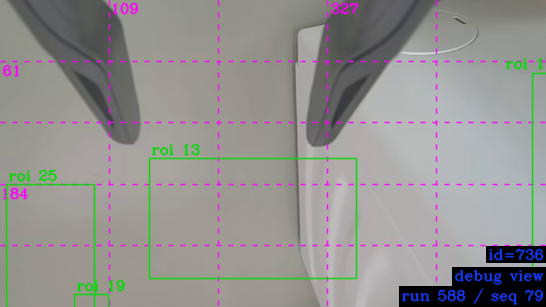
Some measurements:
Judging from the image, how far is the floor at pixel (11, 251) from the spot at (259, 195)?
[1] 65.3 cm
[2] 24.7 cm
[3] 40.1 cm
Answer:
[3]
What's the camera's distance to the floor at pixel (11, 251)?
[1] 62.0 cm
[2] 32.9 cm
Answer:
[1]
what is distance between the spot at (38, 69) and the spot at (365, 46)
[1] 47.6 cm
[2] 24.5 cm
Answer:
[1]
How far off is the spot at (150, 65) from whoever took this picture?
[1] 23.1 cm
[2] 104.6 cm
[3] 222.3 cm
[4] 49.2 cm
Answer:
[4]
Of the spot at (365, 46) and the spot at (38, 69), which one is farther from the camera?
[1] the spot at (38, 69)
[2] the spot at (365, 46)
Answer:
[1]
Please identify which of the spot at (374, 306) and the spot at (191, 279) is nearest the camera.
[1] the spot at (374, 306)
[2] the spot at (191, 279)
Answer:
[1]
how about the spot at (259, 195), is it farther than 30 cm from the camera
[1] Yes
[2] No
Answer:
[1]
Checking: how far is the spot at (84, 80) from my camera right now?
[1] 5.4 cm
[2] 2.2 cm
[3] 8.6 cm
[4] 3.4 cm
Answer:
[3]
